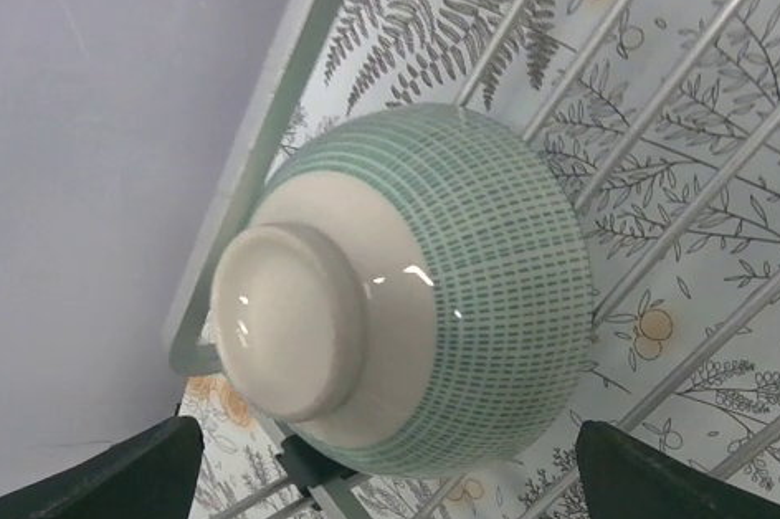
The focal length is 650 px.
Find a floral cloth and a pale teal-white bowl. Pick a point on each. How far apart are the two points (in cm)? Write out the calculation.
Floral cloth: at (418, 17), depth ≈ 23.5 cm
Pale teal-white bowl: at (400, 293), depth ≈ 14.6 cm
Difference across the image ≈ 11.0 cm
Depth difference = 23.5 - 14.6 = 8.9 cm
Total distance = sqrt(difference across the image^2 + depth difference^2) = sqrt(11.0^2 + 8.9^2) = 14.1 cm
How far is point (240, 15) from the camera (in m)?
0.292
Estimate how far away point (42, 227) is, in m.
0.295
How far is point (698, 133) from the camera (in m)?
0.183
